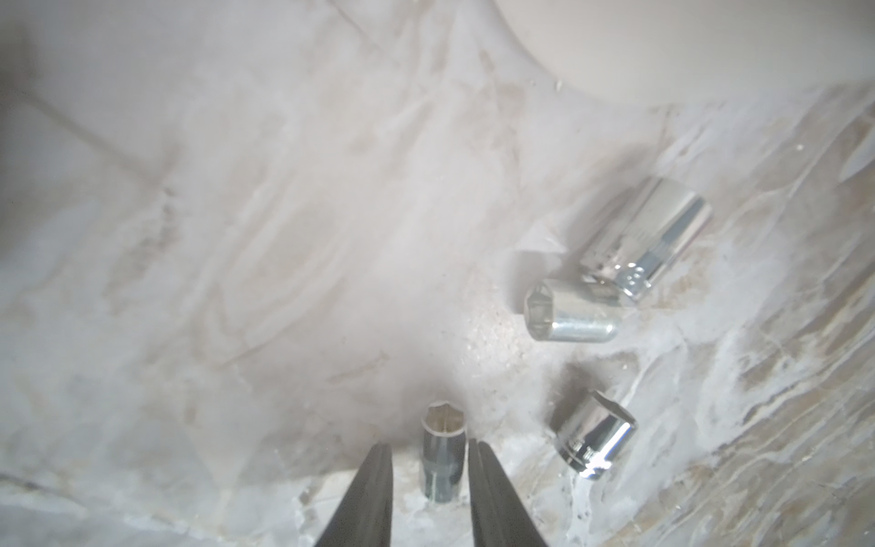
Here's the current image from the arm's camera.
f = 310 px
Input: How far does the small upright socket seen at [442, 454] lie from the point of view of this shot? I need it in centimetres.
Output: 8.8
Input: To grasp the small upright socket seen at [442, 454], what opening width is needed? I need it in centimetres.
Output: 1.3
